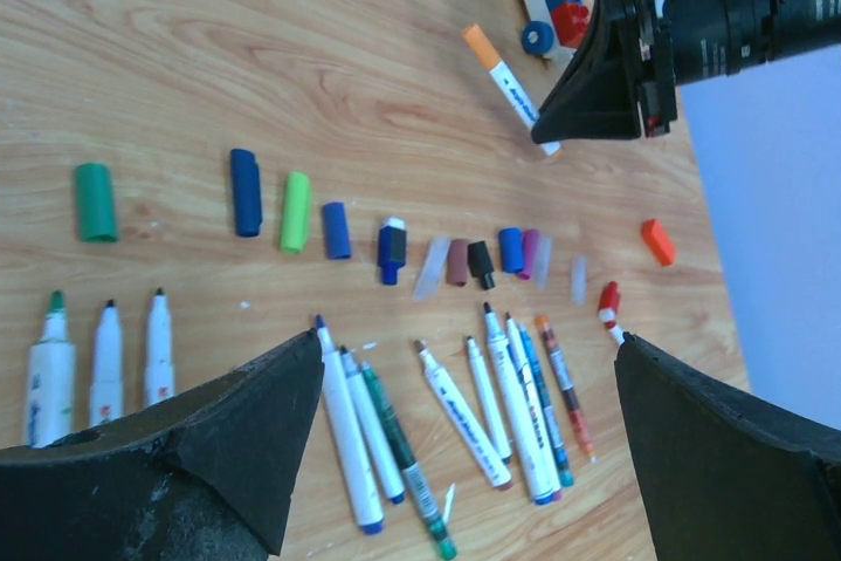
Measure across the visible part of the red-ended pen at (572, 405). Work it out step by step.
Physical span ≈ 12.2 cm
Opposite edges: (540, 315), (593, 462)
Apparent span = sqrt((593 - 540)^2 + (462 - 315)^2) = 156 px
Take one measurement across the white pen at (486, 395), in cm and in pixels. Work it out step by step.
Physical span ≈ 8.5 cm
Opposite edges: (469, 336), (506, 463)
Apparent span = sqrt((506 - 469)^2 + (463 - 336)^2) = 132 px
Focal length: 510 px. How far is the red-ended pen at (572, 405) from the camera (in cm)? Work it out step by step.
Distance = focal length * physical span / apparent span = 510 * 12.2 / 156 = 39.9 cm
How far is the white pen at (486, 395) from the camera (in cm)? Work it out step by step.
Distance = focal length * physical span / apparent span = 510 * 8.5 / 132 = 32.8 cm
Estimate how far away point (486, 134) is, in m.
0.396
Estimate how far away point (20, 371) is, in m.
0.178
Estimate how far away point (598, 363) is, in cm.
43.3
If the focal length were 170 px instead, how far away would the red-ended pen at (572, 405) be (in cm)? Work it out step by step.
Distance = focal length * physical span / apparent span = 170 * 12.2 / 156 = 13.3 cm
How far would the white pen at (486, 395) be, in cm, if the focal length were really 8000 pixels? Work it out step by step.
Distance = focal length * physical span / apparent span = 8000 * 8.5 / 132 = 515.2 cm
